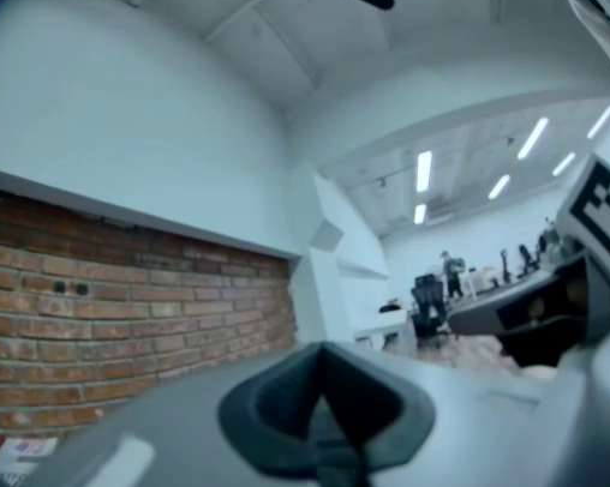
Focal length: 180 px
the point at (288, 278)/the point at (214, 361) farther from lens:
The point at (288, 278)
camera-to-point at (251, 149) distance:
108.4 centimetres
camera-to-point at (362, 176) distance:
313.7 centimetres
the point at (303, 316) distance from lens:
111.3 centimetres
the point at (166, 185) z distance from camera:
54.0 centimetres
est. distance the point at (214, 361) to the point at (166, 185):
67.8 centimetres
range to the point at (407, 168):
296.1 centimetres
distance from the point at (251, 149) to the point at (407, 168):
303.5 centimetres
